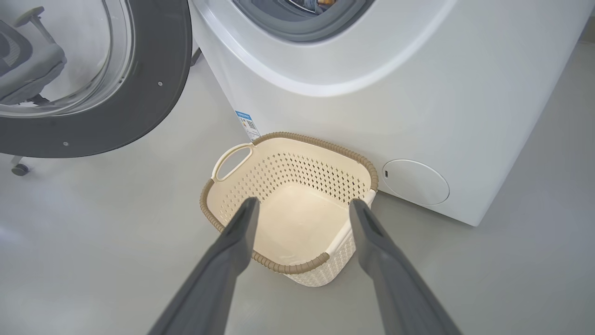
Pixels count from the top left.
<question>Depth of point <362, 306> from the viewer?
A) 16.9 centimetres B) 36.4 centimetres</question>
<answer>B</answer>
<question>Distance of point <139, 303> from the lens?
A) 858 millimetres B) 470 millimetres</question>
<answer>B</answer>
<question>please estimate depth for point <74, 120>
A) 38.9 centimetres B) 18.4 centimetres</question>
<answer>A</answer>
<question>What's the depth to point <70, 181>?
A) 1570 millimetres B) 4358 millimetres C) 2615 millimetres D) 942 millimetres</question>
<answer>D</answer>
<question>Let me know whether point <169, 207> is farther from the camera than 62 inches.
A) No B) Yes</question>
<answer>A</answer>
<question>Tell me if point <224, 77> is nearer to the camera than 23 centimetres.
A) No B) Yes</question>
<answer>A</answer>
